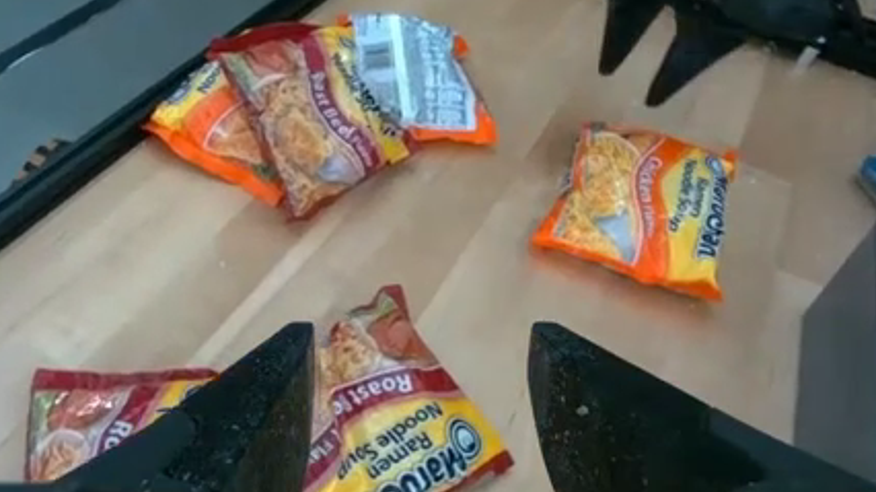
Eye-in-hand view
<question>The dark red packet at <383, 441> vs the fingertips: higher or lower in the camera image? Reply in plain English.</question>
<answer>In the camera image, the dark red packet at <383, 441> appears lower than the fingertips.</answer>
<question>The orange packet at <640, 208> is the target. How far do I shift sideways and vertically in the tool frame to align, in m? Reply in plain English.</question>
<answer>The alignment correction needed for the orange packet at <640, 208> in the end effector's frame is 0.179 m to the right and 0.083 m down.</answer>
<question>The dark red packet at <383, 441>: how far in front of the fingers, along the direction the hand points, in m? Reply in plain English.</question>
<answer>Along where the gripper points, the separation between its tips and the dark red packet at <383, 441> is 0.161 m.</answer>
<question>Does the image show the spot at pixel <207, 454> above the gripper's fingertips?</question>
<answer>No.</answer>
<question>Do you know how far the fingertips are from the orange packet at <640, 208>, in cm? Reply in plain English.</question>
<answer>The orange packet at <640, 208> is located 38.3 cm from the end effector's fingertips.</answer>
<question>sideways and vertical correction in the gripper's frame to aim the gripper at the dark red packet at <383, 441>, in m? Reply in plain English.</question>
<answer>The alignment correction needed for the dark red packet at <383, 441> in the gripper's own frame is 0.001 m to the right and 0.142 m down.</answer>
